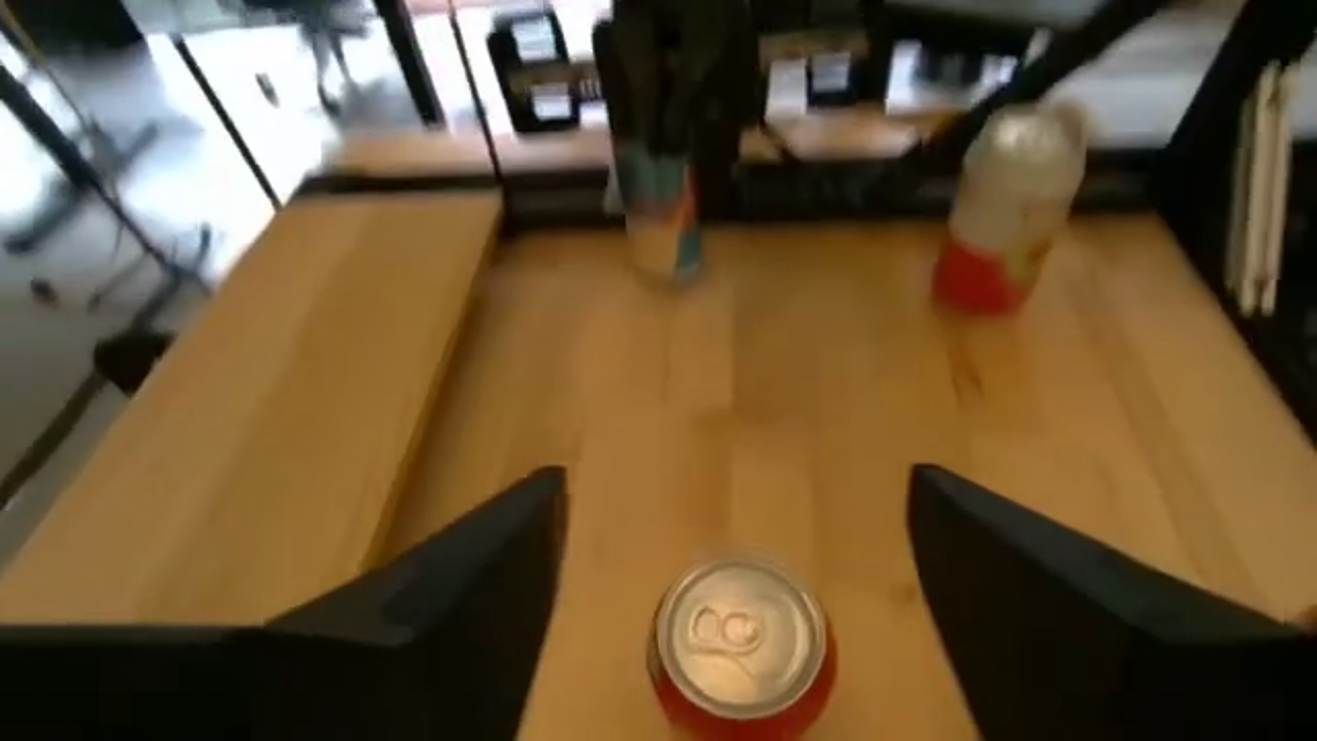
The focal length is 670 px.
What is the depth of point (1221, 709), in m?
0.051
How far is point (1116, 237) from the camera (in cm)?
49.6
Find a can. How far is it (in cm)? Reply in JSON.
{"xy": [743, 647], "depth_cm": 21.1}
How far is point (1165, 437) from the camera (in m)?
0.384
